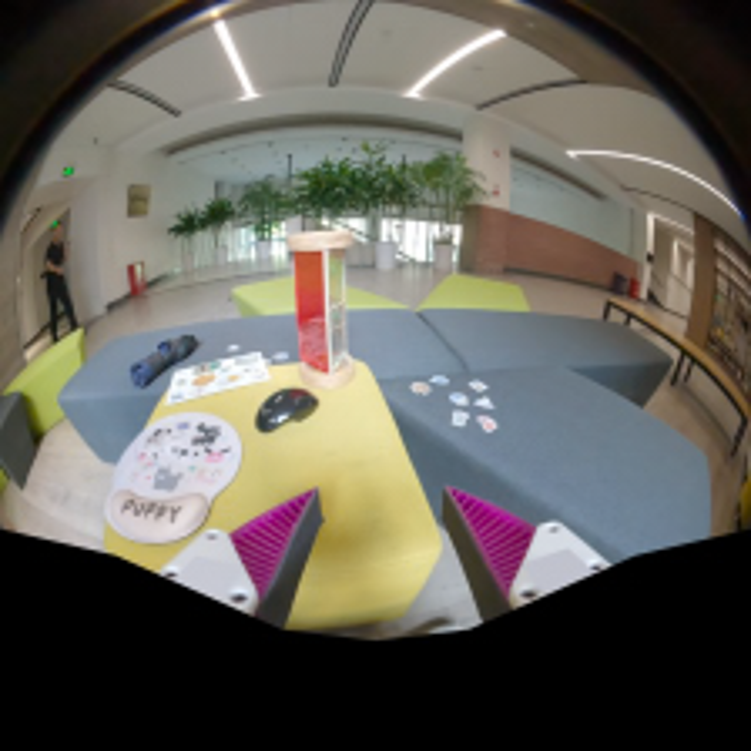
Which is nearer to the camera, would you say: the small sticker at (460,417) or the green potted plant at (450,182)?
the small sticker

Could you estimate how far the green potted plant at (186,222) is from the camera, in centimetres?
466.2 cm

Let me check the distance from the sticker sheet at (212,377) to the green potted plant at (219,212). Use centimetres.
631.4 cm

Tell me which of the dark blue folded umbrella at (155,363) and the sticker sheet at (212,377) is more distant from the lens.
the dark blue folded umbrella

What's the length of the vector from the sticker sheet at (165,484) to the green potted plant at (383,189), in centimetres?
417.5 cm

